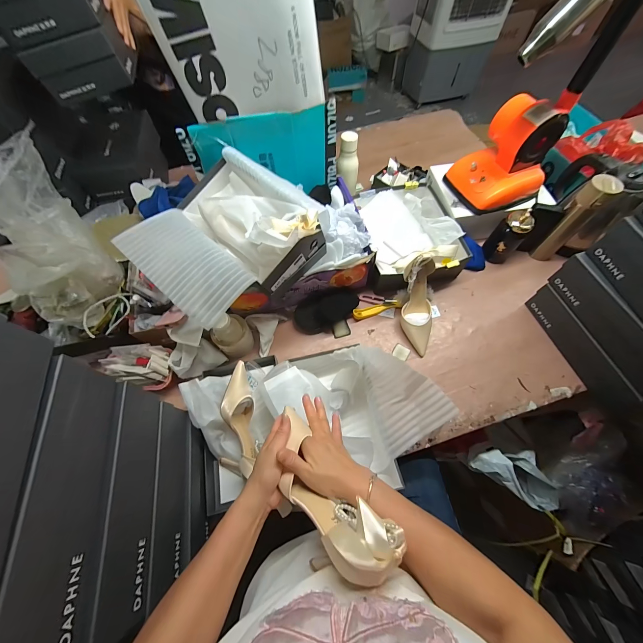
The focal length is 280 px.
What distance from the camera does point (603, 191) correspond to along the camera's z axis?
617 mm

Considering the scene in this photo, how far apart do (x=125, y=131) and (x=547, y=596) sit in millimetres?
2180

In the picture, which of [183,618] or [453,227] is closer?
[183,618]

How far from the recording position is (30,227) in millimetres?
578

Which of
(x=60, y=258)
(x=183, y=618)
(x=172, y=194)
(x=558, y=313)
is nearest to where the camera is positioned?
(x=183, y=618)

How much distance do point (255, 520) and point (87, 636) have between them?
0.184m

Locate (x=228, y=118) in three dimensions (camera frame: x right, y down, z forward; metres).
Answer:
(-0.204, -0.446, 0.605)

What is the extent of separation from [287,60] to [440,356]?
0.726 metres

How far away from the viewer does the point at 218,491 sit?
0.588 metres

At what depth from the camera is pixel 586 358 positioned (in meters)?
0.647

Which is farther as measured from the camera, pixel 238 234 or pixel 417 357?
pixel 417 357

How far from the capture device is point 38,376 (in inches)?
11.84

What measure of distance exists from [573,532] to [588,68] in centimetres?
116.8

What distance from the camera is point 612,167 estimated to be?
0.668 m

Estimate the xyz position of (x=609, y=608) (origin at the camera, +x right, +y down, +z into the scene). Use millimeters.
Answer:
(805, 802, 770)

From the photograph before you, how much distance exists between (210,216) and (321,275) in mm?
279

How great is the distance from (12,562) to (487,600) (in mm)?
442

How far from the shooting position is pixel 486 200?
73.2 cm

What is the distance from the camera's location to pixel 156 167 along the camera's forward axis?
1.012 meters

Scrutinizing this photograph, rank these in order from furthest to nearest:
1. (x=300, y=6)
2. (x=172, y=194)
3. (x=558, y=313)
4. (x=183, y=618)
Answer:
(x=172, y=194) > (x=558, y=313) > (x=300, y=6) > (x=183, y=618)

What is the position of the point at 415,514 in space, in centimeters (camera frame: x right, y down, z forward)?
(12.1, 24.8, 35.4)

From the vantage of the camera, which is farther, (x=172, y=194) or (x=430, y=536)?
(x=172, y=194)

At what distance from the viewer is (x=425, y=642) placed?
0.207 meters
